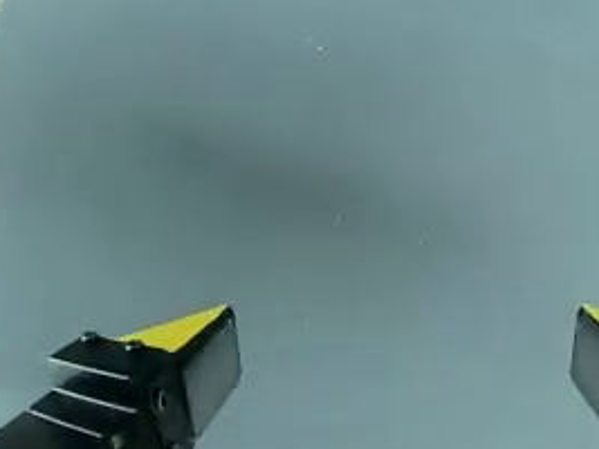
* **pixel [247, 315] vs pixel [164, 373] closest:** pixel [164, 373]
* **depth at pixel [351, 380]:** 224 mm
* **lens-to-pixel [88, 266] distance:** 235 mm
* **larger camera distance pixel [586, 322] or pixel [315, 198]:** pixel [315, 198]
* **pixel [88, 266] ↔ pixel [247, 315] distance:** 90 mm
